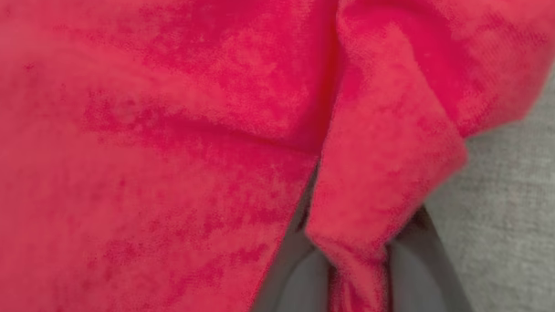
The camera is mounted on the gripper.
### Point to the garment, then give the depth in m.
(352, 235), 0.07 meters

